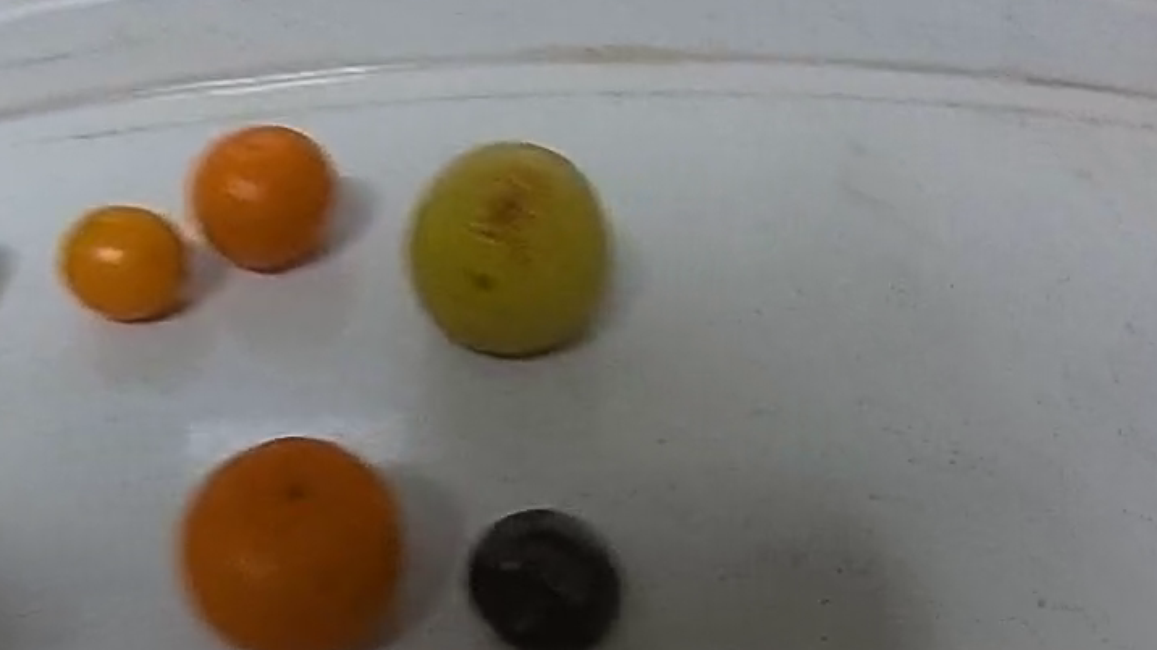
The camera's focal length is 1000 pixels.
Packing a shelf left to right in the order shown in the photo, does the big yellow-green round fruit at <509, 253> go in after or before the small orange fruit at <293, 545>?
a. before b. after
b.

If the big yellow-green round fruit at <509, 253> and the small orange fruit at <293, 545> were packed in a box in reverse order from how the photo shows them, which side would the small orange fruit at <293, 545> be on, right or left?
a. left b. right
b.

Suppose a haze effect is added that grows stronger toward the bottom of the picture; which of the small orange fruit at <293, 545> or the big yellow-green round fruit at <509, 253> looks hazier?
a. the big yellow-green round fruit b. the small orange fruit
b.

